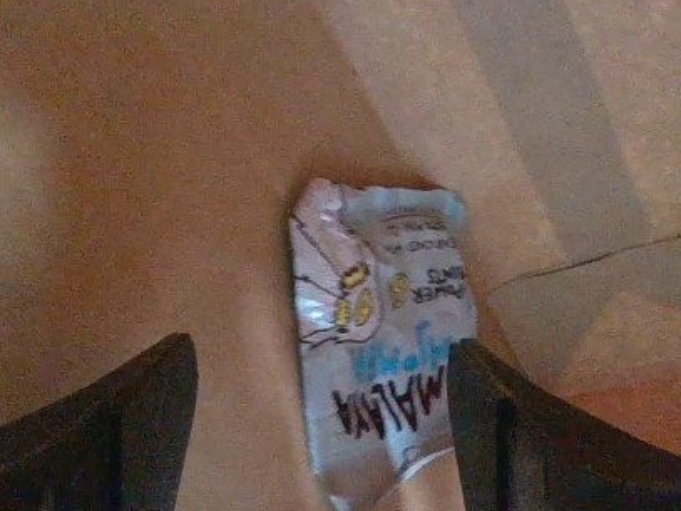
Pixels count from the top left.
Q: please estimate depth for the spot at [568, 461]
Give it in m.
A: 0.075 m.
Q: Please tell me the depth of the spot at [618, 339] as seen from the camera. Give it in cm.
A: 26.6 cm.
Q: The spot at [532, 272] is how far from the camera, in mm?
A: 258 mm.
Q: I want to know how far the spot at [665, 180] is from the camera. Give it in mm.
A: 224 mm.
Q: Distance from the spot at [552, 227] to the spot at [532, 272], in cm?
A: 2.1 cm.
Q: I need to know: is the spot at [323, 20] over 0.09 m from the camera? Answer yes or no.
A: Yes.
